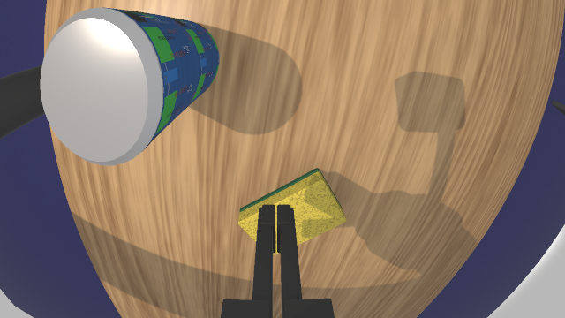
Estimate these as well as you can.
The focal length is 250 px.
> Between the can at (123, 79) and the sponge at (305, 203), which is nearer the lens?
The can
> Between the surface at (38, 131) and the surface at (436, 277), which is nearer the lens?
The surface at (436, 277)
> Between the surface at (231, 193) and the surface at (297, 88), which is nearer the lens?
The surface at (297, 88)
> Between the surface at (71, 165) and the surface at (524, 191), which is nearer the lens?
The surface at (71, 165)
> Can you tell how far the surface at (486, 111) is from the camera in inches? Don't use digits.
Eight inches
